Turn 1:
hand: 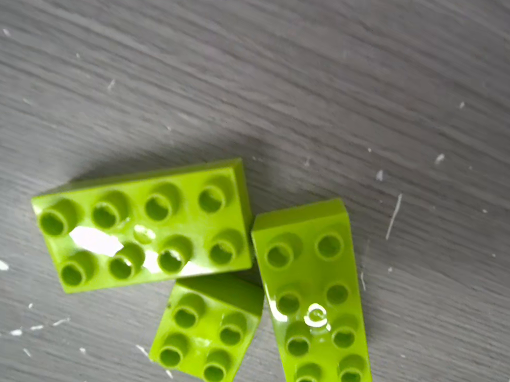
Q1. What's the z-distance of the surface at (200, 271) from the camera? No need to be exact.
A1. 11 centimeters

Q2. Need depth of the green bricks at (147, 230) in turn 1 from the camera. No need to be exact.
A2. 11 centimeters

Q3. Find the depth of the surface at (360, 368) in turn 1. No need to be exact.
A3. 11 centimeters

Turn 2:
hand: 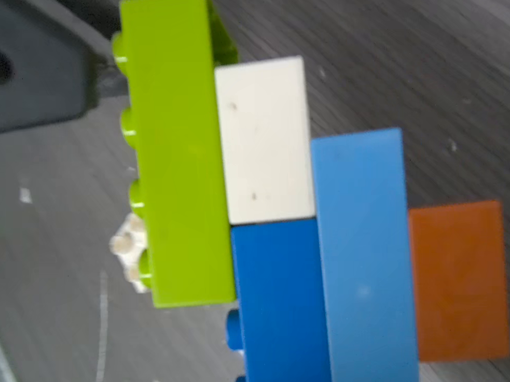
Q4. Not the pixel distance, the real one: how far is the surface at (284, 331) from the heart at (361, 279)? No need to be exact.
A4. 2 centimeters

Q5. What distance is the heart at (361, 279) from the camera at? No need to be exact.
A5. 7 centimeters

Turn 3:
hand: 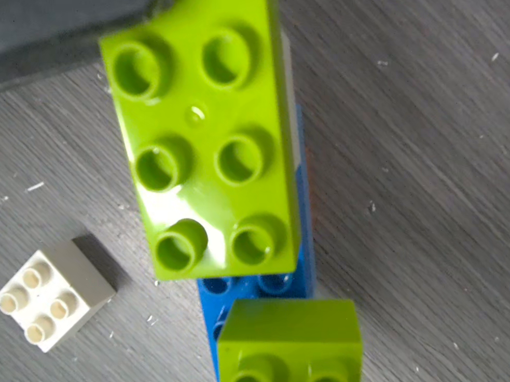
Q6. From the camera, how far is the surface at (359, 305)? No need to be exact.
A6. 14 centimeters

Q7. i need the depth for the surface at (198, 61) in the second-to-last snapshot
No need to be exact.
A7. 8 centimeters

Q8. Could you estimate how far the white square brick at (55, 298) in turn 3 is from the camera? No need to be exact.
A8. 15 centimeters

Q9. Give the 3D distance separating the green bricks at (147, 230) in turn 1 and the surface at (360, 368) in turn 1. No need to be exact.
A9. 8 centimeters

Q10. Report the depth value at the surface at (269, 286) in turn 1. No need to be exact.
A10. 11 centimeters

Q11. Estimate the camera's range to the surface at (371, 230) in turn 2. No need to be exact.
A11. 7 centimeters

